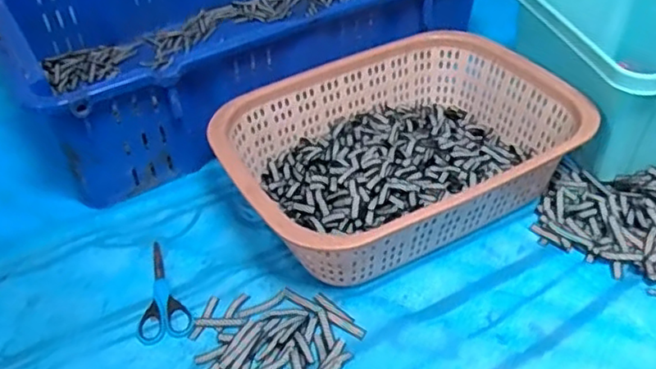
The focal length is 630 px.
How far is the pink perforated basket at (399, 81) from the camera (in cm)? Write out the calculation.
Endpoints: (263, 221), (560, 78)
Actual size: about 37.6 cm
Apparent size = sqrt((560 - 263)^2 + (221 - 78)^2) = 330 px
Distance from the camera = focal length * actual size / apparent size = 630 * 37.6 / 330 = 71.8 cm
